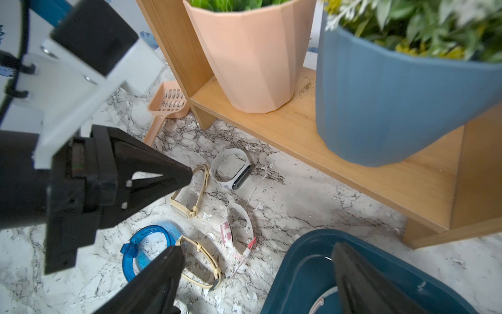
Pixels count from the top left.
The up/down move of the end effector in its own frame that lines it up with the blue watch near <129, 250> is 0.12 meters down.
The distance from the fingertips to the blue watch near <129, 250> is 0.23 meters.
